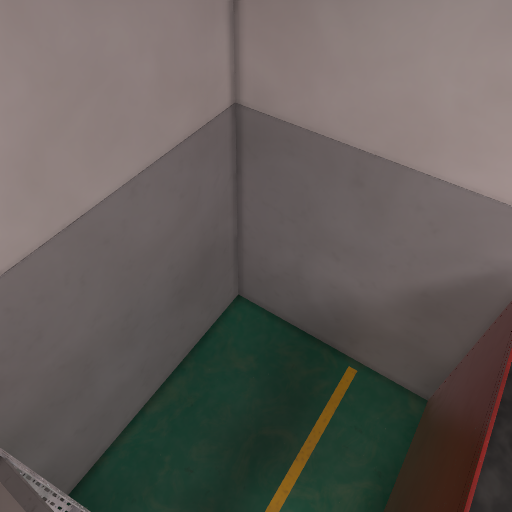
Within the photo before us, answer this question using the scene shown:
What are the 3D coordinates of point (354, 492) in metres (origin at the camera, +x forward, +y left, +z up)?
(1.655, -0.384, -0.922)

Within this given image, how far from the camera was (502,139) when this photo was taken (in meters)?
1.026

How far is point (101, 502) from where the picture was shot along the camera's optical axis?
1.613 meters

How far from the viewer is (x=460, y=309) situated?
1.445 m

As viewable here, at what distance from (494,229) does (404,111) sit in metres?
0.417

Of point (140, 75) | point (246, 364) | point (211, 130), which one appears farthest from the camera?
point (246, 364)

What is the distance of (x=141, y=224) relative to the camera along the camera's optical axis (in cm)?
127.5

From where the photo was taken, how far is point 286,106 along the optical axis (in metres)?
1.318

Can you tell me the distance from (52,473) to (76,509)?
0.510 meters

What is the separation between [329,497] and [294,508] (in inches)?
5.63

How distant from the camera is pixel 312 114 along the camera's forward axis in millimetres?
1284

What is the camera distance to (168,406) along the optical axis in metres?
1.858

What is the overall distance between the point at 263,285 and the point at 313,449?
2.464 feet

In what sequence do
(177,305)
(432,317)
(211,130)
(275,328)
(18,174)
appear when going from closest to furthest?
1. (18,174)
2. (211,130)
3. (432,317)
4. (177,305)
5. (275,328)

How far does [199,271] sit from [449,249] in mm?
940

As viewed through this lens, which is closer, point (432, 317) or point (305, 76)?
point (305, 76)

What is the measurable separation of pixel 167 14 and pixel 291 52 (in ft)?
1.180

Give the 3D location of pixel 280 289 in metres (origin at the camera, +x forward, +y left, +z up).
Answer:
(1.996, -0.115, -0.158)

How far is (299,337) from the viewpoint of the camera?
6.873 ft

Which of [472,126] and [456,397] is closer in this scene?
[472,126]

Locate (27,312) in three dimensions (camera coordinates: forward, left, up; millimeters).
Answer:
(1041, 561, -139)

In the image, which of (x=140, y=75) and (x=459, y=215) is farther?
(x=459, y=215)

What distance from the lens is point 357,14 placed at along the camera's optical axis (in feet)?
3.379
